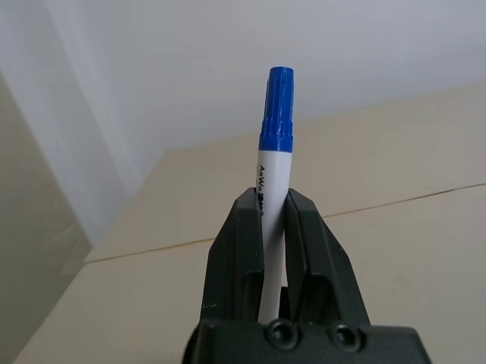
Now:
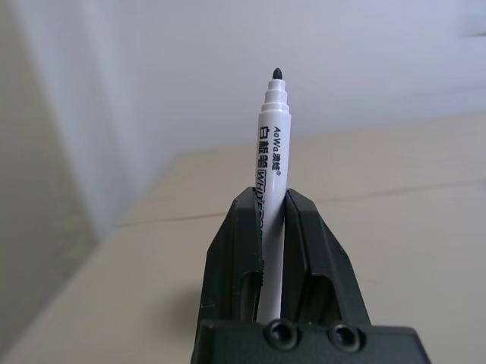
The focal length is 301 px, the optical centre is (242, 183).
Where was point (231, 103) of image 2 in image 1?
[223, 97]
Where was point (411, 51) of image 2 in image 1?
[428, 14]
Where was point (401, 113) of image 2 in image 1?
[419, 89]
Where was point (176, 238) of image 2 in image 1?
[157, 282]
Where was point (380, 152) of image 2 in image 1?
[401, 142]
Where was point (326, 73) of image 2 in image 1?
[328, 52]
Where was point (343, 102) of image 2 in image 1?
[351, 84]
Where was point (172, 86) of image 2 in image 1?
[155, 84]
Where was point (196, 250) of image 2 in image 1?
[179, 301]
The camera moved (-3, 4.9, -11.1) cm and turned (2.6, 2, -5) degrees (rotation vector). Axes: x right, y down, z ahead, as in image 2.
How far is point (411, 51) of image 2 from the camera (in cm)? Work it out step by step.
In image 1: (428, 14)
Lens distortion: small
With the camera's turn undone = (428, 14) rotated by (-2.6, -2, 5) degrees = (423, 50)
Parallax in x = 423 − 411 = 12 px
Pixels from centre = 423 − 242 = 181 px
Depth = (focal length × move right − pixels from centre × move ahead) ÷ parallax = (301 × (-3) − 181 × (-11.1)) ÷ 12 = (-903 − (-2009.1)) ÷ 12 = 1106.1 ÷ 12 = 92.2 cm
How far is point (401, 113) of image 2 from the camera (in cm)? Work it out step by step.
In image 1: (419, 89)
Lens distortion: small
With the camera's turn undone = (419, 89) rotated by (-2.6, -2, 5) degrees = (410, 120)
Parallax in x = 410 − 401 = 9 px, too small to triangulate
Depth by eye ≈ 98.4 cm
